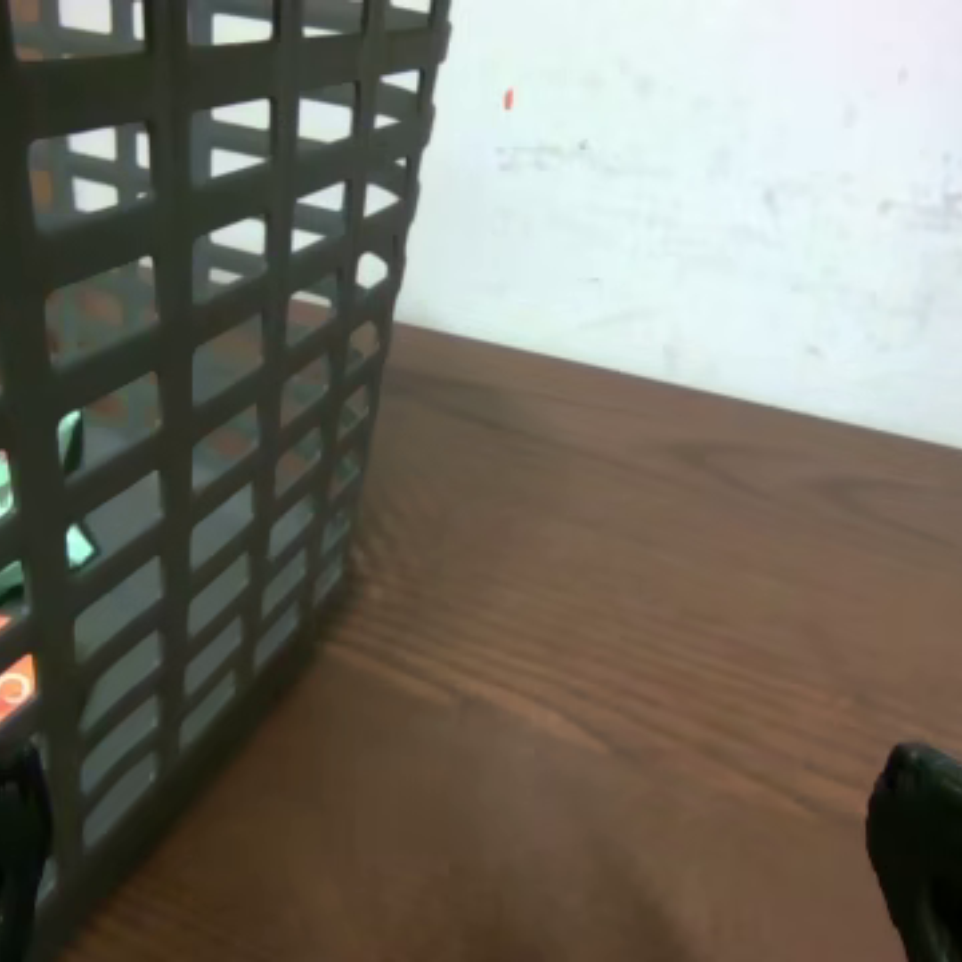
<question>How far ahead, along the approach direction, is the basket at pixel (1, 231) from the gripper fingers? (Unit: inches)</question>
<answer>2.0 inches</answer>
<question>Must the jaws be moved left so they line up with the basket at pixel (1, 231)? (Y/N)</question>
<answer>Y</answer>
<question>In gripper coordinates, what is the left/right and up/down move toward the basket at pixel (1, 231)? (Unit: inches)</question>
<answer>left by 2.4 inches; up by 2.0 inches</answer>
